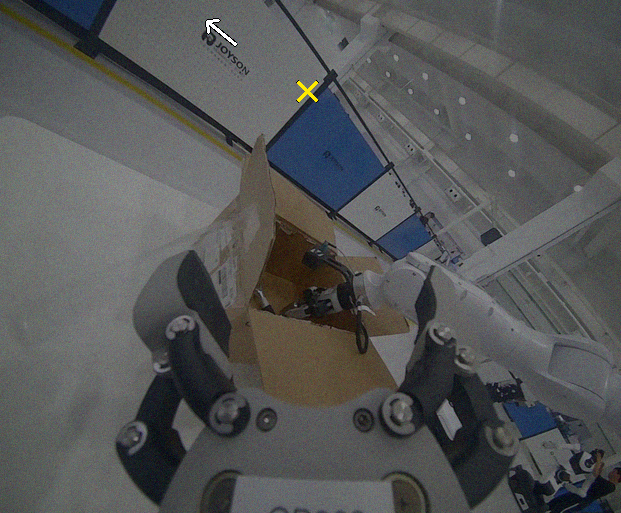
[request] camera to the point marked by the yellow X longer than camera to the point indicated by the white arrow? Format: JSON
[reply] {"answer": true}
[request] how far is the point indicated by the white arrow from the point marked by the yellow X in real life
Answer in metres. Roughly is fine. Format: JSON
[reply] {"answer_m": 0.9}
